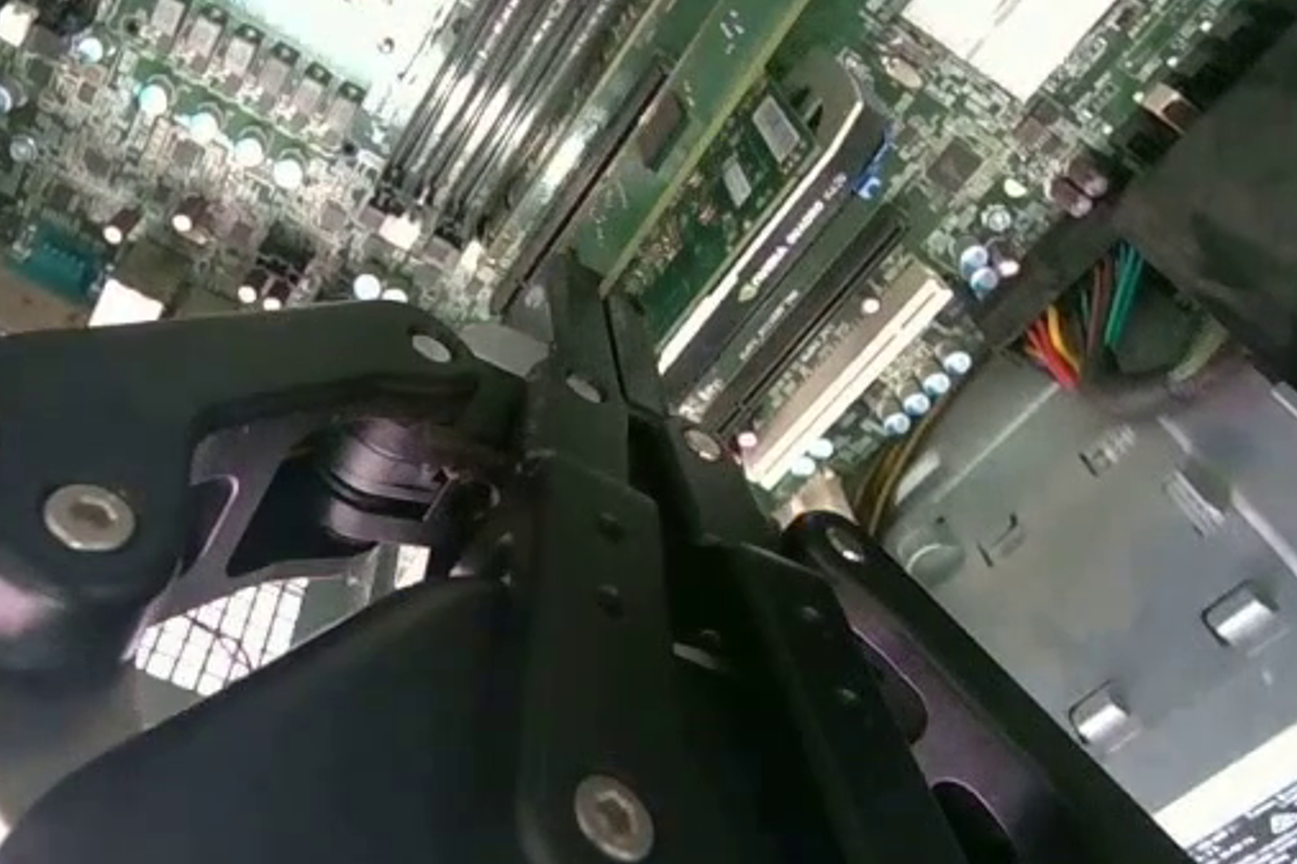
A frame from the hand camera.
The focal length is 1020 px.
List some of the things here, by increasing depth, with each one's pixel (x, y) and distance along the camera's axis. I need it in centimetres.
colored wire bundle: [1072, 344]; 27.9 cm
black memory slot: [560, 216]; 29.5 cm
black memory slot: [731, 411]; 32.4 cm

